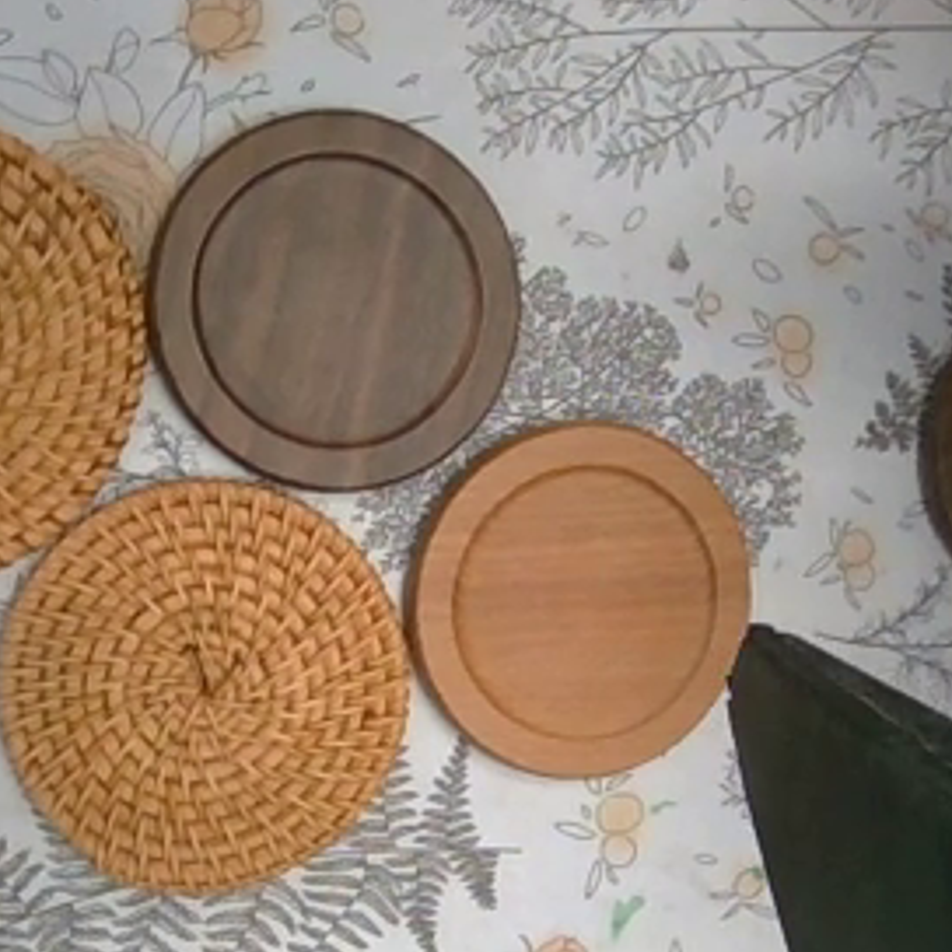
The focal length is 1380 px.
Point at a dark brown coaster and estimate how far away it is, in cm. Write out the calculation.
Pixel: (330, 288)
Edges: (334, 113), (334, 488)
Span in pixels = 488 - 113 = 375 px
Actual span ≈ 8.8 cm
Distance from the camera = focal length * actual span / span in pixels = 1380 * 8.8 / 375 = 32.4 cm
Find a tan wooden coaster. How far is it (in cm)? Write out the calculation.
Pixel: (579, 572)
Edges: (579, 425), (579, 775)
Span in pixels = 775 - 425 = 350 px
Actual span ≈ 8.8 cm
Distance from the camera = focal length * actual span / span in pixels = 1380 * 8.8 / 350 = 34.7 cm
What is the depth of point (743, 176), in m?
0.351
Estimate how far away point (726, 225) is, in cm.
35.1
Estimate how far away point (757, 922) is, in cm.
36.7
